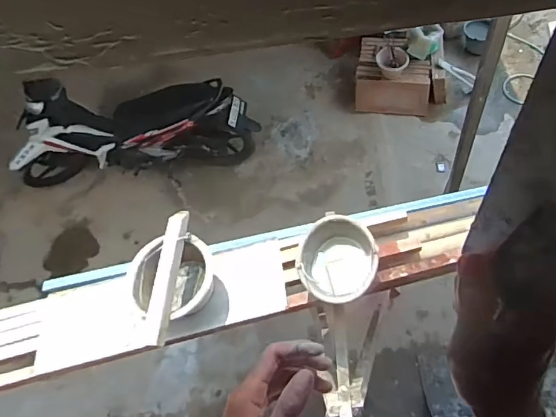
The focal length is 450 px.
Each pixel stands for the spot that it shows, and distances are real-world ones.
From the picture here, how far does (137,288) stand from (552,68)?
1.36m

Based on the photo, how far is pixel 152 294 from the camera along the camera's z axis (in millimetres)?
1355

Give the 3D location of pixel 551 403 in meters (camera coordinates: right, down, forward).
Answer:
(1.476, 1.058, 2.332)

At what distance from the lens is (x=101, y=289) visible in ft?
5.27

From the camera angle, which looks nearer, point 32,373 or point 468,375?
point 468,375

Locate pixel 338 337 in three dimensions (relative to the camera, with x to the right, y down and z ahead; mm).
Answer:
(209, 416, 1515)

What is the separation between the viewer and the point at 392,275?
1408 mm

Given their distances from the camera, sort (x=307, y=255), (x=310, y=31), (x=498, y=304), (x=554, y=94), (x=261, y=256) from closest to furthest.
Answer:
(x=554, y=94), (x=310, y=31), (x=498, y=304), (x=307, y=255), (x=261, y=256)

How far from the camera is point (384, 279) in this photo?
1.42m

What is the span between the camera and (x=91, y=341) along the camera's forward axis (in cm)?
158.6

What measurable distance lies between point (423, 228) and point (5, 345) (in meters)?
1.37

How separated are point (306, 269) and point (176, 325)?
444mm

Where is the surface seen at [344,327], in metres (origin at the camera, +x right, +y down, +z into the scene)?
(0.228, 0.386, 1.521)

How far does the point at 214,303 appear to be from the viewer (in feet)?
4.97

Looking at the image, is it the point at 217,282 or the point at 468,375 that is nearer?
the point at 468,375

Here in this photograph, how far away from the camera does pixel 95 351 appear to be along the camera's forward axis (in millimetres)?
1572

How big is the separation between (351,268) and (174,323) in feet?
1.84

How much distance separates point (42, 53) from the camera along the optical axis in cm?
26.4

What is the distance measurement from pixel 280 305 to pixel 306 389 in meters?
1.05

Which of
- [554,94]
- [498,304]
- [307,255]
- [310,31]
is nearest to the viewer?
[554,94]

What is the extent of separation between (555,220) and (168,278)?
122.7 centimetres

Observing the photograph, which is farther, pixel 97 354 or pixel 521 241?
pixel 97 354

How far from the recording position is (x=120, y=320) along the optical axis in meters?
1.58
